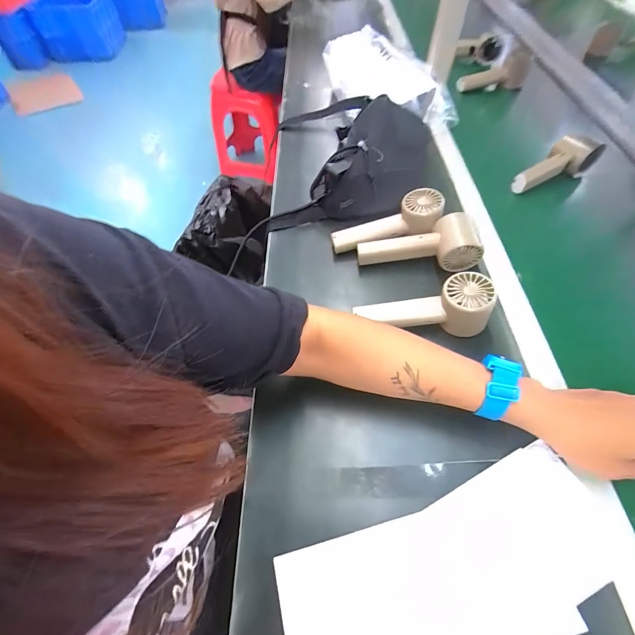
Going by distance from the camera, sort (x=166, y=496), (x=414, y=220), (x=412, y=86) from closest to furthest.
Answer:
(x=166, y=496), (x=414, y=220), (x=412, y=86)

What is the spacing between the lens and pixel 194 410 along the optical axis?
0.683 ft

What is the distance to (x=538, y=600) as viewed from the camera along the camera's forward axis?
0.253 m

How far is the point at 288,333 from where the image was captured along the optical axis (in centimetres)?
25.5

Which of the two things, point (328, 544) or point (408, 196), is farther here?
point (408, 196)

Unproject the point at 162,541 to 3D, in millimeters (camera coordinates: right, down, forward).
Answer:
(-90, 131, 185)

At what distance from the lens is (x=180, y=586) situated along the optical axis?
0.206 metres

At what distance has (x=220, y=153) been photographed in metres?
1.719

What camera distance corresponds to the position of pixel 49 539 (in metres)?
0.138

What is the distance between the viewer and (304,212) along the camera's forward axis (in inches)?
20.05

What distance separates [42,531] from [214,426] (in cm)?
10.0

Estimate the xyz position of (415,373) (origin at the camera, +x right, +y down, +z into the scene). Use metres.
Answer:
(0.087, 0.050, 0.283)

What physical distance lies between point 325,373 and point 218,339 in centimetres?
11.4

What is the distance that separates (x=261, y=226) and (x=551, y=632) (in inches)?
21.59

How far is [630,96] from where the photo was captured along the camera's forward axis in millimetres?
1006

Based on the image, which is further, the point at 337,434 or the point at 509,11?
the point at 509,11

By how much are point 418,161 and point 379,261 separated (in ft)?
0.916

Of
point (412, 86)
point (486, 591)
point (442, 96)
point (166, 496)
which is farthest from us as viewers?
point (412, 86)

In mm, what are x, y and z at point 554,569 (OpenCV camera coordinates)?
(196, 209, 263)

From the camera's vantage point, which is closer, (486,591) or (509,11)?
(486,591)

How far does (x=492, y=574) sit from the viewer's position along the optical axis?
10.45 inches

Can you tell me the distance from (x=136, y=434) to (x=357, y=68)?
873 millimetres

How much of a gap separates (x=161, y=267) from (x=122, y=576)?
16.5cm
